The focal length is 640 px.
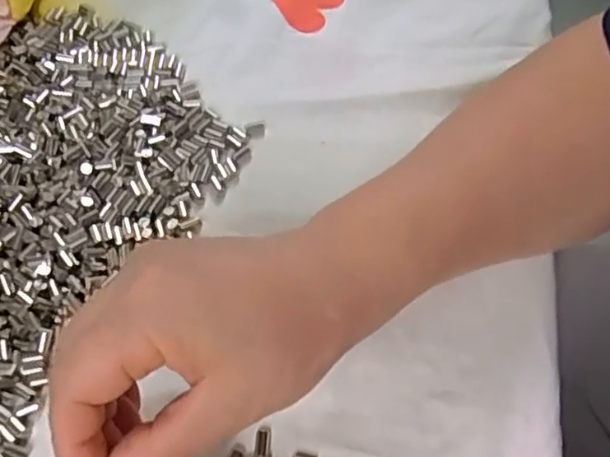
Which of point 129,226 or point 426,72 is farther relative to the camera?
point 426,72

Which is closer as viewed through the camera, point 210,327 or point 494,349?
point 210,327

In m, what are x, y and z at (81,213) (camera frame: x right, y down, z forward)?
(-0.115, -0.008, 0.328)

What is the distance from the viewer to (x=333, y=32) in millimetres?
390

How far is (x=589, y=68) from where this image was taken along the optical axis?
0.883 ft

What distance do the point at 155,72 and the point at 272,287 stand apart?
22.6cm

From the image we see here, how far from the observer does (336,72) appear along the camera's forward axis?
374mm

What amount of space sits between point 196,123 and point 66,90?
79 millimetres

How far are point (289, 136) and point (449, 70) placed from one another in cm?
9.9

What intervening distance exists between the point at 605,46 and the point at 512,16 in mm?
122

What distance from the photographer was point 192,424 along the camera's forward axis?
0.668ft

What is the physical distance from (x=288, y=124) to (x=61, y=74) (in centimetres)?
14.1

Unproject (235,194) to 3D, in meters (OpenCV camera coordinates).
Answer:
(-0.037, -0.018, 0.343)

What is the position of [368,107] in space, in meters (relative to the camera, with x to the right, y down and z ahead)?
(0.035, -0.068, 0.359)

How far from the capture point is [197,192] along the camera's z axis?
341 millimetres

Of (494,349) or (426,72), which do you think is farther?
(426,72)

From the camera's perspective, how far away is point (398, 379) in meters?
0.29

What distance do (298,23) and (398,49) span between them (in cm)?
6.6

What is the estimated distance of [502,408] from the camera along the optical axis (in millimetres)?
280

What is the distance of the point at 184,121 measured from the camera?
0.36m

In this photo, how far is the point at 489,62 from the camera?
36.7 centimetres

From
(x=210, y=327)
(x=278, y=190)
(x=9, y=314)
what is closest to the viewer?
(x=210, y=327)

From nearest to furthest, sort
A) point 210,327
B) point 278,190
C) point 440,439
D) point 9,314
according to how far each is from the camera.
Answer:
point 210,327 < point 440,439 < point 9,314 < point 278,190
